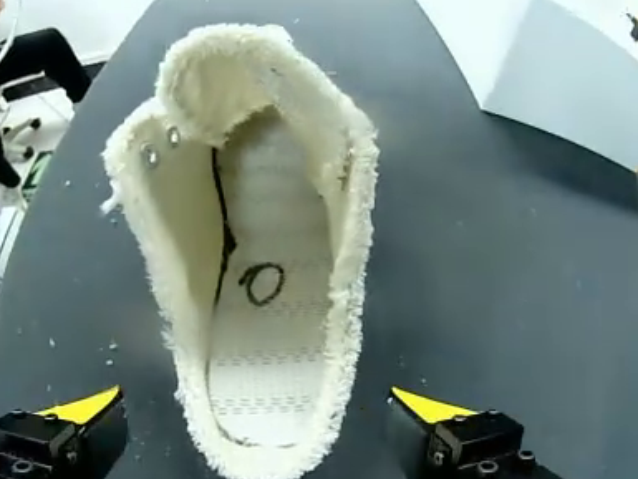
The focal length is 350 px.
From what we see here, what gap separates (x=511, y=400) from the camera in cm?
17.3

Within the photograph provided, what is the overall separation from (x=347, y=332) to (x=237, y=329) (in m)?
0.066

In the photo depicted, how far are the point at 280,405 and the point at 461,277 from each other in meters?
0.134

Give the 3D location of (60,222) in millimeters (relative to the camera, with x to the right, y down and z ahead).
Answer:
(-176, -16, 194)

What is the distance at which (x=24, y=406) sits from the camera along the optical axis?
0.431ft

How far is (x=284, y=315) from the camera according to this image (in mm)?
172

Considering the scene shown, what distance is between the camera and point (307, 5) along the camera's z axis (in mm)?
382

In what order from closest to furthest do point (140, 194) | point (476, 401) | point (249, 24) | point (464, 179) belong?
point (140, 194), point (476, 401), point (464, 179), point (249, 24)

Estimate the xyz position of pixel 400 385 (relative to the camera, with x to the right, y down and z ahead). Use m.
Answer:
(0.045, 0.076, 0.172)

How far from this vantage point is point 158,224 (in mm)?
120

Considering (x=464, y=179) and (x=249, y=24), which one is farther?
(x=249, y=24)

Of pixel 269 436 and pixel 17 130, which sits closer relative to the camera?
pixel 269 436

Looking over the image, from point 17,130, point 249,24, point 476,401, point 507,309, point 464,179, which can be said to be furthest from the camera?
point 17,130

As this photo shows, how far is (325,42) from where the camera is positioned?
32.9 centimetres

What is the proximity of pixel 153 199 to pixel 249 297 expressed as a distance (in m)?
0.076

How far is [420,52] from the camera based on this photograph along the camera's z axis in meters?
0.346

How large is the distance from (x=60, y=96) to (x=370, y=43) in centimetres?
171.9

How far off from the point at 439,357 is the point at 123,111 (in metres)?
0.300

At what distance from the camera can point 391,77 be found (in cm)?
30.7

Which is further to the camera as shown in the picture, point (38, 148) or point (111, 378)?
point (38, 148)

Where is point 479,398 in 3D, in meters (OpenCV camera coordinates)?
(0.097, 0.087, 0.172)

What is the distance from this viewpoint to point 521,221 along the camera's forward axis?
0.240 meters

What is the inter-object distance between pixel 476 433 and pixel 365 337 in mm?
117
